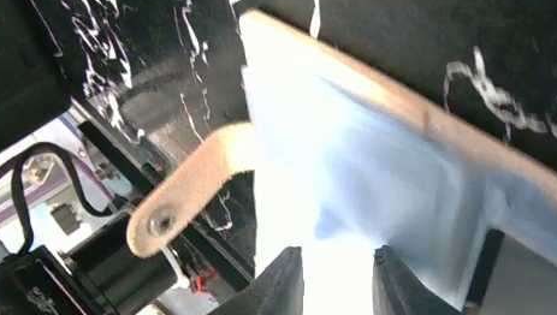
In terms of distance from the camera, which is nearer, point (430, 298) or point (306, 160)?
point (430, 298)

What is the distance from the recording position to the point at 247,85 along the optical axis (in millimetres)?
153

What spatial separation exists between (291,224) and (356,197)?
4.0cm

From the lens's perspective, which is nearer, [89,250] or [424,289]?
[424,289]

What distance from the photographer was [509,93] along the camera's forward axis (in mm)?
89

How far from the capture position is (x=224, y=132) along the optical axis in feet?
0.559

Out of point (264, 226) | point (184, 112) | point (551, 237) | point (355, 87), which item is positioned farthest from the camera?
point (184, 112)

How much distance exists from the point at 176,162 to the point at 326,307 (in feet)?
0.444

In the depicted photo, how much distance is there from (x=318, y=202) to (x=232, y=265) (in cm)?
18.3

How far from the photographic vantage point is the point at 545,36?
78mm

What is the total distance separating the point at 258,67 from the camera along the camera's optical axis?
14.3 cm

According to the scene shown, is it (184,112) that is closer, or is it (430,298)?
(430,298)

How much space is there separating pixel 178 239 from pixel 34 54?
14.4cm

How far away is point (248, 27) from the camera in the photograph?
13.7cm

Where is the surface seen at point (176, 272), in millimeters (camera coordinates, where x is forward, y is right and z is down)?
(372, -70, 81)

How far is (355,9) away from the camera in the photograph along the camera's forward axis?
10.7 cm

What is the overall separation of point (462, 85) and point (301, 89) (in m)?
0.047

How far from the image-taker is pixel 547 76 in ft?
0.266

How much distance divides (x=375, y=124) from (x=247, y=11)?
4.9 centimetres

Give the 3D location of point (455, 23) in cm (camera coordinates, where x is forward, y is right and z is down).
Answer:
(9.0, 3.1, -2.4)

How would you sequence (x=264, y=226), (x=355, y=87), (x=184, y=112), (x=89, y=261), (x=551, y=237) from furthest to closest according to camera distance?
(x=89, y=261) > (x=184, y=112) > (x=264, y=226) > (x=355, y=87) > (x=551, y=237)

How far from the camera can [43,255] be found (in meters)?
0.335

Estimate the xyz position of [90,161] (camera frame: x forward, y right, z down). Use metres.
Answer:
(0.431, -0.146, 0.004)
